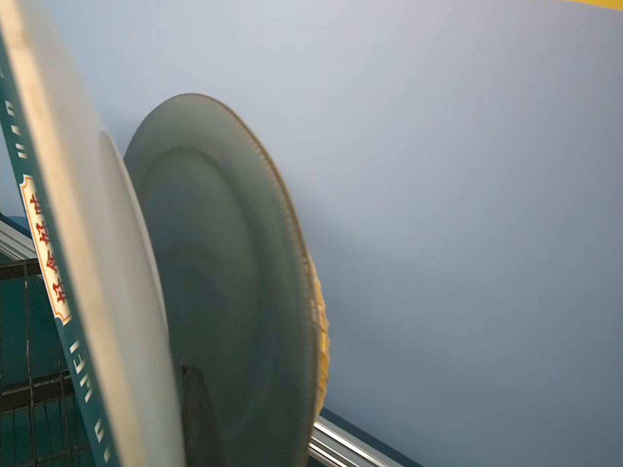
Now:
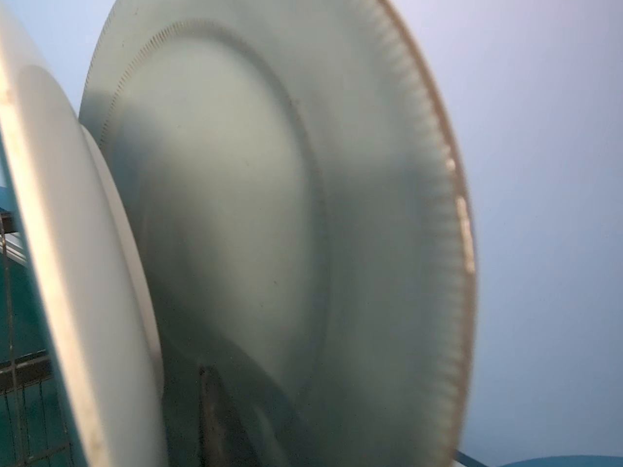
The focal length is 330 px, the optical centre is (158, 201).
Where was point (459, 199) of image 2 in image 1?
[311, 300]
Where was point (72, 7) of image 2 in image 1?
[109, 85]
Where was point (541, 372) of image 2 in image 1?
[526, 417]
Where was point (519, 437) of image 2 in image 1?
out of view
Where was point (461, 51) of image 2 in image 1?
[424, 137]
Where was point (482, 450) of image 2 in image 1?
out of view
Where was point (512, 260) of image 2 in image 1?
[486, 311]
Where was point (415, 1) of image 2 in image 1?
[383, 98]
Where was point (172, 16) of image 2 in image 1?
[180, 145]
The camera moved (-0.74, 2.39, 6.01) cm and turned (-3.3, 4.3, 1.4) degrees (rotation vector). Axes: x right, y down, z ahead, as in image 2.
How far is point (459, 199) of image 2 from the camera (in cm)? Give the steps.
Match in image 1: (311, 300)
Lens distortion: small
Without the rotation = (311, 300) rotated by (3.3, -4.3, -1.4) degrees = (282, 274)
Parallax in x = 282 − 459 = -177 px
Pixels from centre = 282 − 158 = 124 px
Depth = (focal length × move right − pixels from centre × move ahead) ÷ parallax = (330 × (-0.74) − 124 × 6.01) ÷ (-177) = (-244.2 − 745.24) ÷ (-177) = -989.44 ÷ (-177) = 5.6 cm
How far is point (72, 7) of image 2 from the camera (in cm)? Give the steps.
Match in image 1: (109, 85)
Lens distortion: small, but non-square pixels can throw off triangulation
Depth ≈ 31.0 cm
